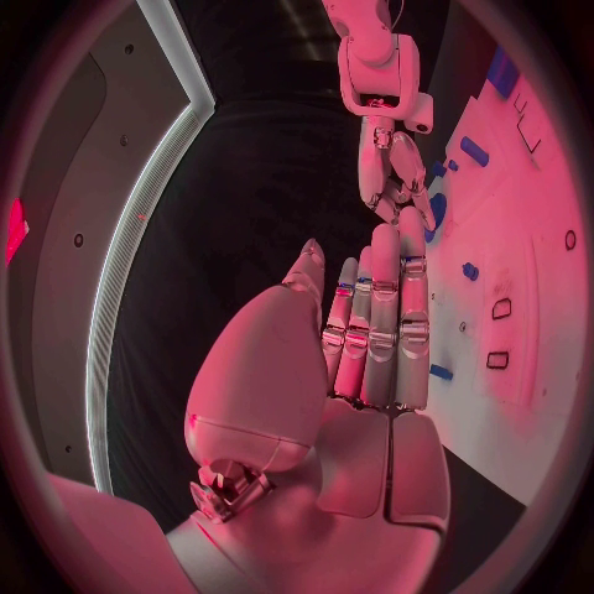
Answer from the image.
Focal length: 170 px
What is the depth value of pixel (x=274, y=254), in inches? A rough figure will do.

28 in

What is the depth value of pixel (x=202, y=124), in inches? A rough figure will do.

38 in

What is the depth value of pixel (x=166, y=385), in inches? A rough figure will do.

26 in

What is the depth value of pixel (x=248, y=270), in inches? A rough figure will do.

28 in

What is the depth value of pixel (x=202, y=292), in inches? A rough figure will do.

28 in

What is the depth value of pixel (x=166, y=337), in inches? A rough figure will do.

28 in

